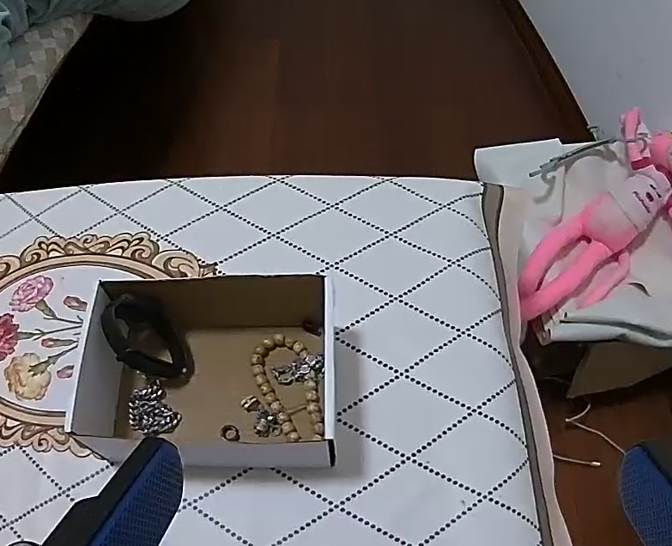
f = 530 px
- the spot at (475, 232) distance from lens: 48 cm.
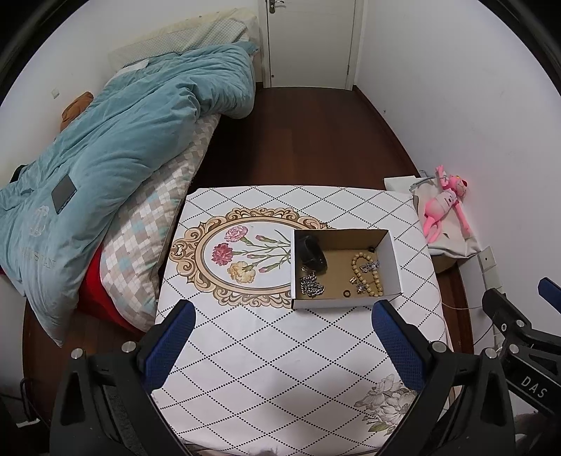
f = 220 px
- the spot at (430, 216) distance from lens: 75 cm.
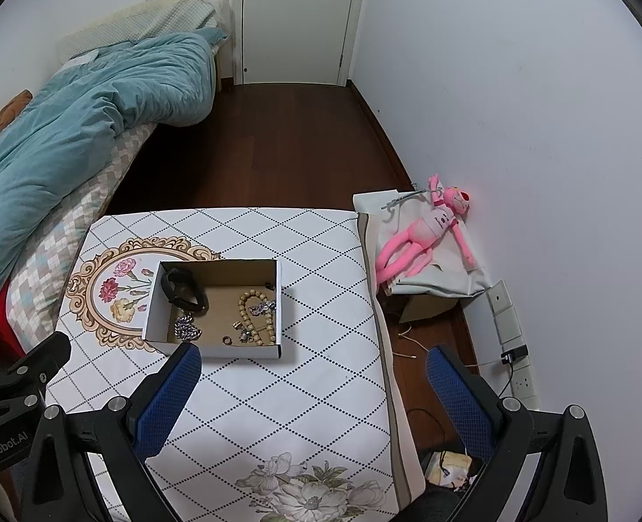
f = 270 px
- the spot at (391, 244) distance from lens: 80 cm.
